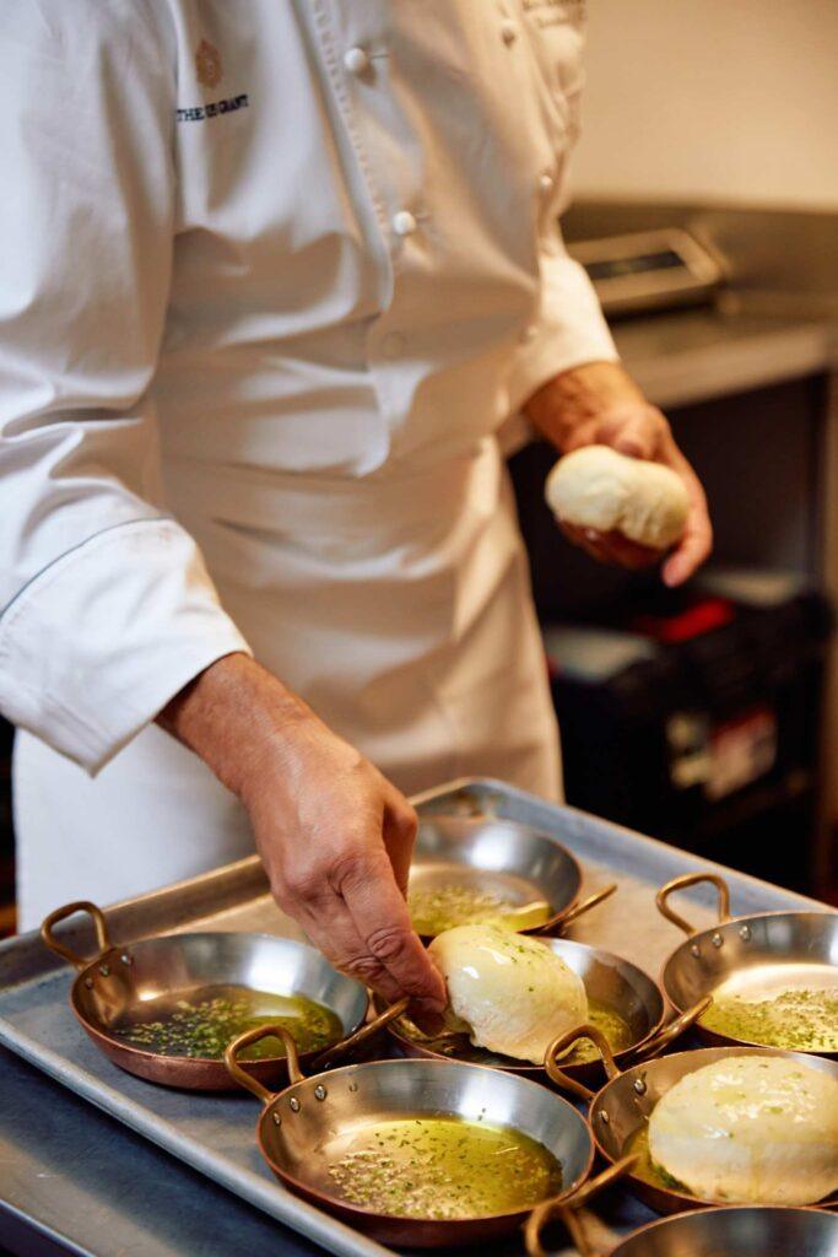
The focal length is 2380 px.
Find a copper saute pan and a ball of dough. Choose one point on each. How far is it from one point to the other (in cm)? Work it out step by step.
Copper saute pan: pixel (395, 1096), depth ≈ 105.7 cm
Ball of dough: pixel (508, 990), depth ≈ 110.5 cm
Difference in the image plane ≈ 6.6 cm
Depth difference = 110.5 - 105.7 = 4.8 cm
Distance = √(difference in the image plane² + depth difference²) = √(6.6² + 4.8²) = 8.2 cm
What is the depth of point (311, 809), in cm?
109.1
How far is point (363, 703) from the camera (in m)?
1.420
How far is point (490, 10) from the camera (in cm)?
132.9
